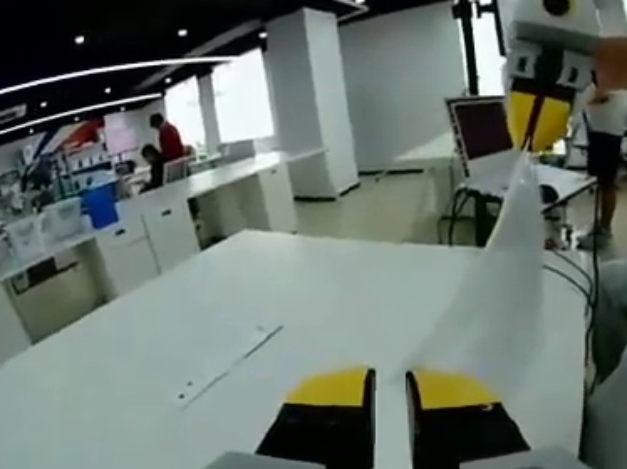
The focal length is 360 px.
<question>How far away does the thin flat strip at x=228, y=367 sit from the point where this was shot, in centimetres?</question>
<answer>approx. 62.9 cm</answer>
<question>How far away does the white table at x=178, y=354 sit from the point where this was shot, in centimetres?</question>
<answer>approx. 69.2 cm</answer>
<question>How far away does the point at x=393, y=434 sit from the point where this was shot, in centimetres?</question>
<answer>approx. 41.6 cm</answer>
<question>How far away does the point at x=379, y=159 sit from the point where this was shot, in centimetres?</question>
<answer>approx. 534.0 cm</answer>
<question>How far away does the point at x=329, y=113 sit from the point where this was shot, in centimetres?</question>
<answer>approx. 456.5 cm</answer>
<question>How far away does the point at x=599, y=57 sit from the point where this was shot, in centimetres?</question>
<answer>approx. 22.4 cm</answer>
